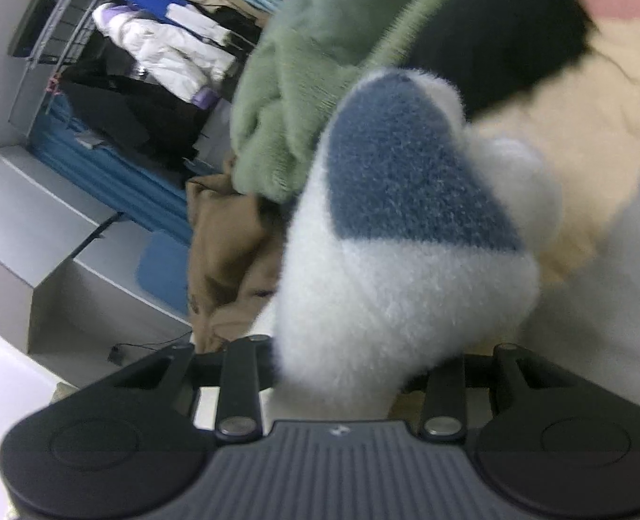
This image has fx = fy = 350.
Q: distance between the spot at pixel (449,338) and the spot at pixel (48,261), in inches? A rough figure will do. Format: JSON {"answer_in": 76}
Q: distance between the spot at pixel (210,89) and the spot at pixel (171,111), in inches? A rough figure will do. Format: JSON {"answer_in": 12}
Q: distance between the spot at pixel (374,377) and the spot at pixel (210,190), in inches? A rough figure will do. Format: JSON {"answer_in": 22}
From where the camera sits, does the spot at pixel (171,111) lie nearer than the spot at pixel (449,338)? Format: JSON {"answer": false}
Depth estimate for the spot at pixel (48,261), please. Use inches. A rough figure will do. Format: JSON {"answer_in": 54}
